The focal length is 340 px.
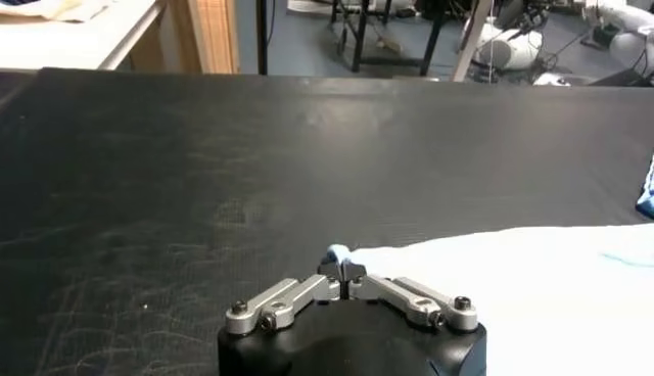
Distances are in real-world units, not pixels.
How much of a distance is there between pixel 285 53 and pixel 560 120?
7.576ft

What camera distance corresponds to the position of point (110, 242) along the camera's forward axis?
0.741ft

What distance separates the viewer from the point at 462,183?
30.7cm

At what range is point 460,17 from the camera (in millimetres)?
3428

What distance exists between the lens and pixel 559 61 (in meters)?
2.634

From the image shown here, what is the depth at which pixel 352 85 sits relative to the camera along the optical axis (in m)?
0.422

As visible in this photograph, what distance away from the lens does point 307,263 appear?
0.231 m

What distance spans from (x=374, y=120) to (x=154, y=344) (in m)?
0.285

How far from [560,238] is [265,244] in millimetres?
231

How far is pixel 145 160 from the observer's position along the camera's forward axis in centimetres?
28.7

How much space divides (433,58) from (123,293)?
288.7 centimetres

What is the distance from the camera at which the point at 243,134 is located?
1.073 feet

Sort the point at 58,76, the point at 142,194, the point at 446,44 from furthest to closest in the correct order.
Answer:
the point at 446,44 > the point at 58,76 > the point at 142,194

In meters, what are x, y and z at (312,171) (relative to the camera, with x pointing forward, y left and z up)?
(0.298, 0.014, 0.016)

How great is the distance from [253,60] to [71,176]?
88.60 inches

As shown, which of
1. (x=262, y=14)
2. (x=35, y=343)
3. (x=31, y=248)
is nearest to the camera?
(x=35, y=343)

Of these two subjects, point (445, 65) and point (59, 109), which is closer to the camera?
point (59, 109)

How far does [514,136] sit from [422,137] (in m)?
0.111

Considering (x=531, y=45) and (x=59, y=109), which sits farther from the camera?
(x=531, y=45)

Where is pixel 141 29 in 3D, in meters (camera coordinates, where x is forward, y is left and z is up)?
(0.609, 0.341, 0.293)

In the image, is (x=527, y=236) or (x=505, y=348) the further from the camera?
(x=527, y=236)

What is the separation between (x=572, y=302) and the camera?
24.8 centimetres

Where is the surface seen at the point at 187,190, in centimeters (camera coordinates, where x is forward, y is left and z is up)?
(26.8, 11.2, -0.1)
